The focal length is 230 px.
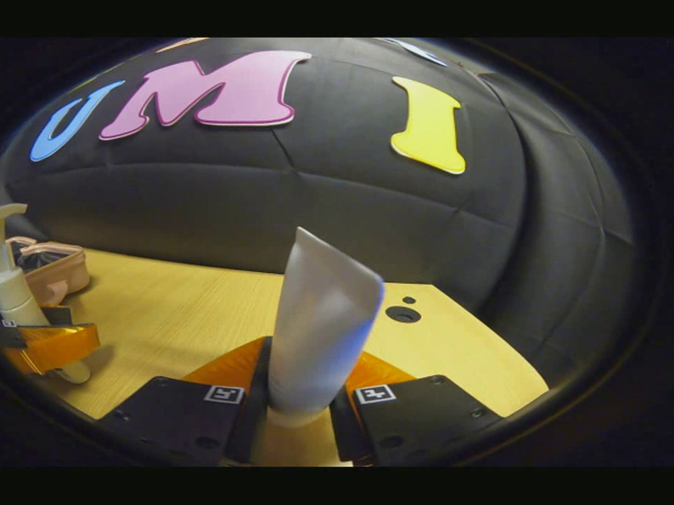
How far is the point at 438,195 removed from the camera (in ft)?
1.194

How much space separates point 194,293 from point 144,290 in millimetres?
86

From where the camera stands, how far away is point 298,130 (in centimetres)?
27.4

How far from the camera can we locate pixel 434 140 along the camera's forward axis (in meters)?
0.321

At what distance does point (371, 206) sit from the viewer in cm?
35.1

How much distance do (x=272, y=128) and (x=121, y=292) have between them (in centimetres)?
36.1

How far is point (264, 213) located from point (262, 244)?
64 millimetres

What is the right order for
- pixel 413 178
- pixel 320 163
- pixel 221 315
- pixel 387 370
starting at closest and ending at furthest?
pixel 387 370
pixel 221 315
pixel 320 163
pixel 413 178

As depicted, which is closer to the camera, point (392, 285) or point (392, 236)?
point (392, 236)

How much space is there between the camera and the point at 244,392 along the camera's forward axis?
6.6 cm

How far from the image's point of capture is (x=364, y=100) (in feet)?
0.896

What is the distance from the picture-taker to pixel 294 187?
31.4 centimetres

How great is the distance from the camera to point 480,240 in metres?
0.431

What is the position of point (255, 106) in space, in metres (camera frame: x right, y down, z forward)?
(-0.106, -0.246, 0.243)

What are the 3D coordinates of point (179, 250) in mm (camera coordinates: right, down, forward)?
(-285, -7, 333)

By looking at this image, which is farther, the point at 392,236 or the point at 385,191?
the point at 392,236

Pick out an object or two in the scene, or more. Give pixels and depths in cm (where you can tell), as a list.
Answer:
- upright white tube (320, 330)
- wooden desk (182, 322): 20.2 cm

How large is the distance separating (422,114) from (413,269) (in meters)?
0.338
